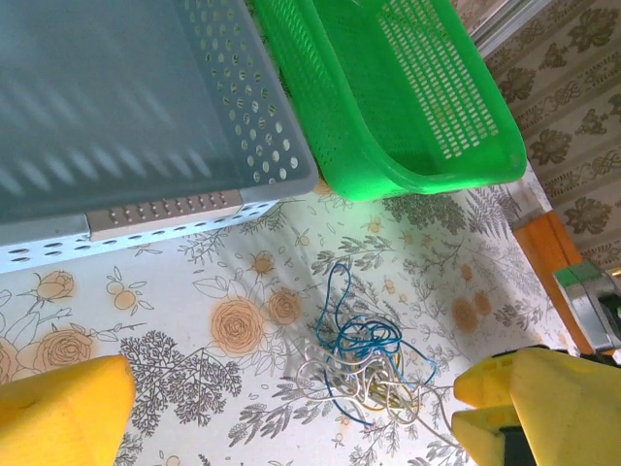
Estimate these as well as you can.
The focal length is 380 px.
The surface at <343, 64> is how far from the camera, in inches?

18.3 in

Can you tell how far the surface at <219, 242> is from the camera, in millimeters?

292 mm

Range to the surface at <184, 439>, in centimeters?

22.9 cm

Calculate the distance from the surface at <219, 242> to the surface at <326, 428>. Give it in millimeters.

161 mm

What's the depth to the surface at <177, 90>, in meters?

0.319 m

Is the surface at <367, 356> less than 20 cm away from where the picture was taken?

nope

